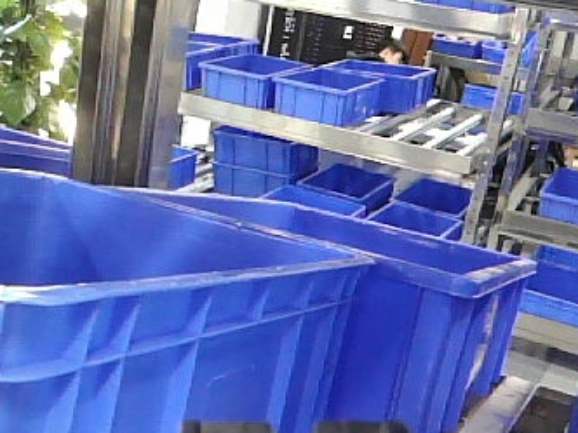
real distance the spot at <68, 235> to the spot at <77, 166>:
28.7 centimeters
the spot at <65, 291> / the spot at <314, 294> distance:
25.6 centimeters
depth of the spot at <509, 232>:
229.1 centimeters
the spot at <77, 166> rearward offset from the spot at <286, 247>:
33.4 centimeters
more remote of the spot at <68, 235> and the spot at <65, 291>:
The spot at <68, 235>
camera depth of the spot at <314, 294>:
53.3 centimeters
